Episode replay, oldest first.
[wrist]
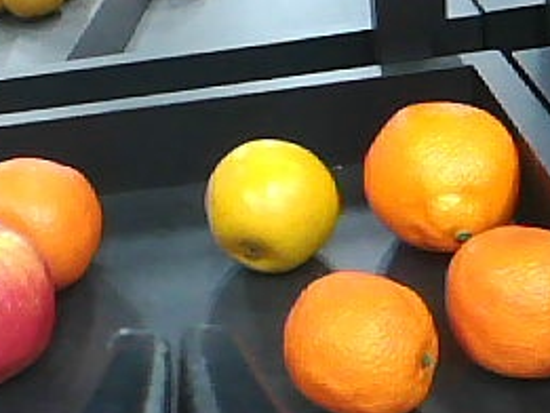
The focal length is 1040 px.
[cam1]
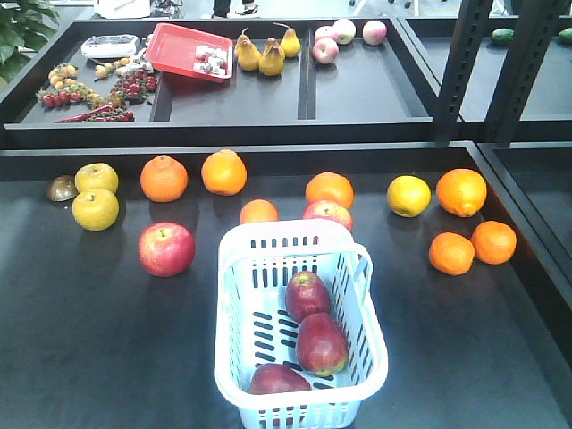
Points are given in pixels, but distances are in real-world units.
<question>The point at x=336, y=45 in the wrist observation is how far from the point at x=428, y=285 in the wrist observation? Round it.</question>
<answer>Around 0.29 m.</answer>
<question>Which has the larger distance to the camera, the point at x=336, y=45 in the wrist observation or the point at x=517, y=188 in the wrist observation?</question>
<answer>The point at x=336, y=45 in the wrist observation.</answer>
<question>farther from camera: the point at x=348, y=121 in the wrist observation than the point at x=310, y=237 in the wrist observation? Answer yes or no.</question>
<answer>Yes.</answer>
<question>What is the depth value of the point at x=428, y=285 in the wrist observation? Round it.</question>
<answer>Around 0.64 m.</answer>
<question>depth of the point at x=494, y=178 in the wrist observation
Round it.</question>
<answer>Around 0.63 m.</answer>
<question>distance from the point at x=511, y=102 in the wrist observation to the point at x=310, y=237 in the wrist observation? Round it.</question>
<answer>Around 0.17 m.</answer>
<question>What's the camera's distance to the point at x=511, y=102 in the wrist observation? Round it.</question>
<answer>Around 0.70 m.</answer>
